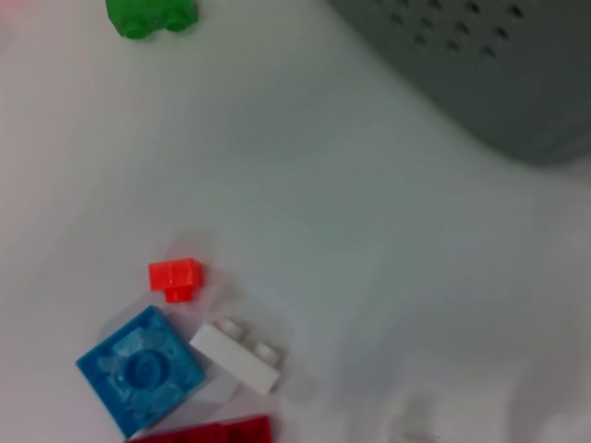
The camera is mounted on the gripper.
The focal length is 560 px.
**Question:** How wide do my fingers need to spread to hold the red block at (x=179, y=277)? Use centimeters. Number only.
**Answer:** 1.9

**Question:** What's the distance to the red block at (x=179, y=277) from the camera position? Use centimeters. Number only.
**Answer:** 19.5

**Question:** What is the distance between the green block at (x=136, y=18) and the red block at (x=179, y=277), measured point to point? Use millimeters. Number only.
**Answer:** 99

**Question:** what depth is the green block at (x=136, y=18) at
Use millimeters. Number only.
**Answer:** 212

